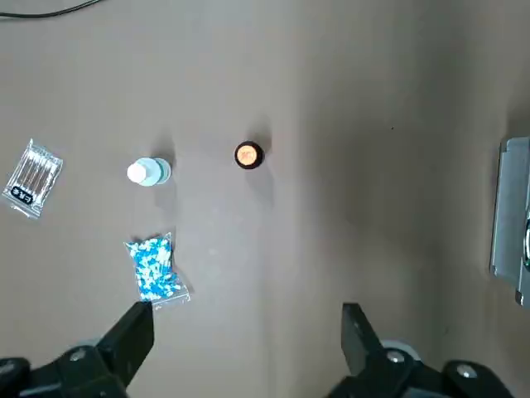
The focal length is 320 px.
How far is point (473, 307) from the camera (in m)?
0.599
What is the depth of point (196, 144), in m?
0.573
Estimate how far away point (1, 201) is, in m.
0.594
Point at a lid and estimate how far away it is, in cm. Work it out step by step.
Location: (509, 217)
Opposite edges: (510, 138), (510, 283)
Size in the image = 283 - 138 = 145 px
True size ≈ 24.5 cm
Depth = focal length * true size / size in the image = 320 * 24.5 / 145 = 54.1 cm
